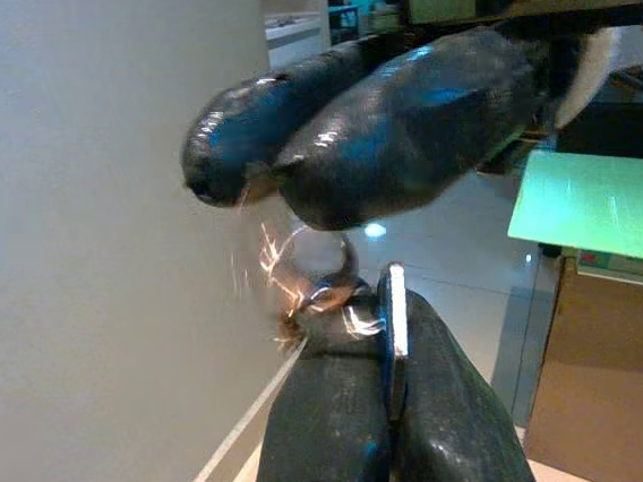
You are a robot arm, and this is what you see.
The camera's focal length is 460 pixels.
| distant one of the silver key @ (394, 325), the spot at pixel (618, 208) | spot at pixel (618, 208) |
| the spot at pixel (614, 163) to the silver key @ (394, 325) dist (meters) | 1.125 |
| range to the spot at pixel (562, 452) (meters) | 0.884 |
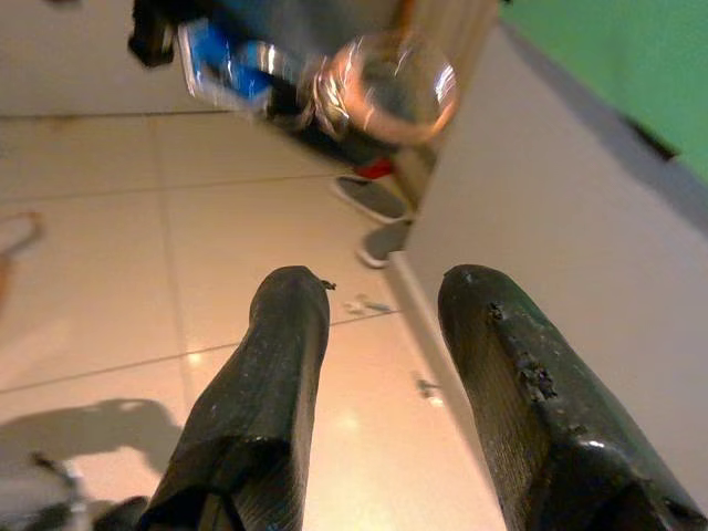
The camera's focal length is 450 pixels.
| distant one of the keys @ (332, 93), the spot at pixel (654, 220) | spot at pixel (654, 220) |
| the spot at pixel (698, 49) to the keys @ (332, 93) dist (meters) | 0.511 |
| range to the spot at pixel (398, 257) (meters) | 1.073 |
